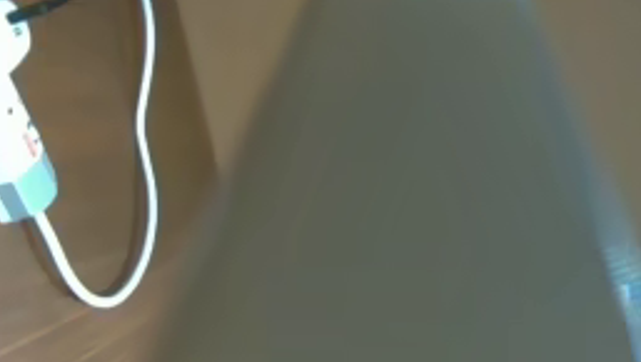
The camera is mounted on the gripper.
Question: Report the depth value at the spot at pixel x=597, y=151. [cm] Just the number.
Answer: 90.6

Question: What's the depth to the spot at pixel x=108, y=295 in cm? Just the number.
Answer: 70.8

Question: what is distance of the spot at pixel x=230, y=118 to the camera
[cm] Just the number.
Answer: 101.9

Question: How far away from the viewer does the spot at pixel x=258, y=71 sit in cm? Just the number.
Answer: 100.3

